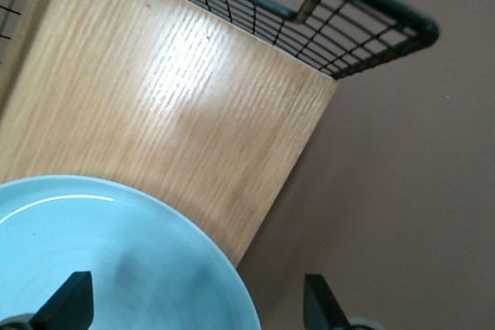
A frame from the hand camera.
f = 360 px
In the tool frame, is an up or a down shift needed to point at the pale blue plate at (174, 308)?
down
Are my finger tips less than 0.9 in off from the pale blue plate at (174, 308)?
nope
